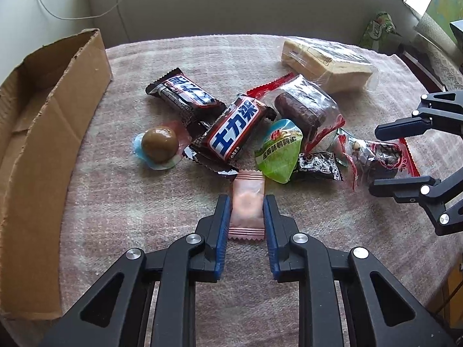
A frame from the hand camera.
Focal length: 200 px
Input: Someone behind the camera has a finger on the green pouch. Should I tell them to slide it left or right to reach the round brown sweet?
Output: left
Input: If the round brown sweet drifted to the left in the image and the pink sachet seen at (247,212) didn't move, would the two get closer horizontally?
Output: no
